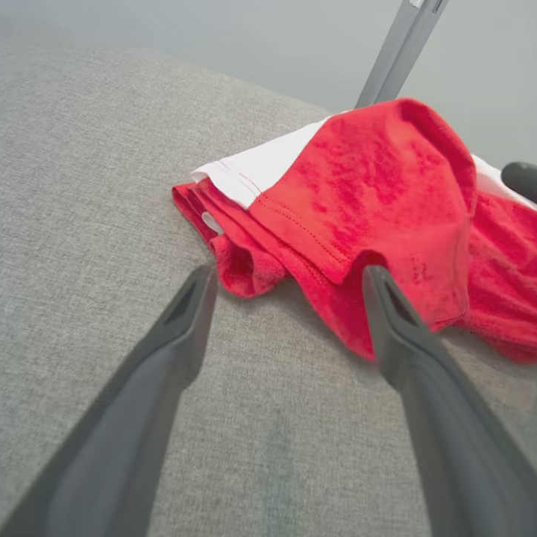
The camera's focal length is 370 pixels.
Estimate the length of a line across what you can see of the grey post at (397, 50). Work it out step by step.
True span: about 6.7 cm
Endpoints: (383, 43), (415, 60)
Span in pixels = sqrt((415 - 383)^2 + (60 - 43)^2) = 36 px
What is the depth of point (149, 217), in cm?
19.4
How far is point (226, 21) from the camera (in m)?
0.624
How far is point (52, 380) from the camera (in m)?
0.131
